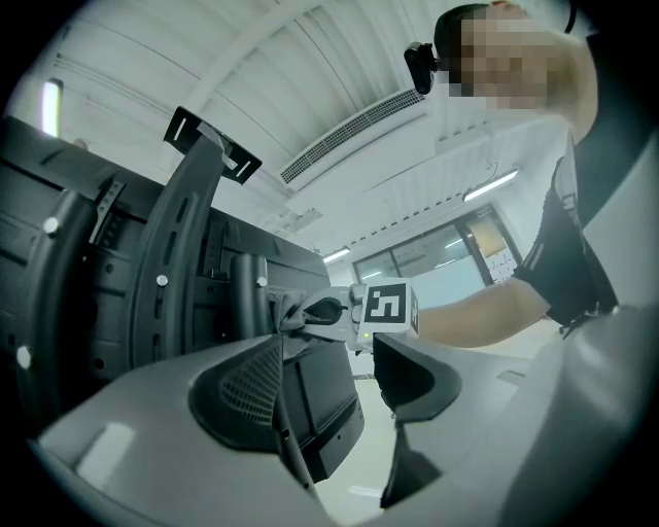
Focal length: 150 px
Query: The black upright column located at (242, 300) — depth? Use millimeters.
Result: Its depth is about 171 millimeters.
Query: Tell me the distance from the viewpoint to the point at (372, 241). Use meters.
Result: 3.507 meters from the camera.
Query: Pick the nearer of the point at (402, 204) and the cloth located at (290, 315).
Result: the cloth located at (290, 315)
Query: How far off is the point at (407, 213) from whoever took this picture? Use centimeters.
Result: Looks like 292.8 centimeters.
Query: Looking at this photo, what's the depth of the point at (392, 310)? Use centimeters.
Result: Maybe 17.3 centimeters.
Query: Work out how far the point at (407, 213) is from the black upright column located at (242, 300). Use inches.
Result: Roughly 133.7 inches in a straight line.
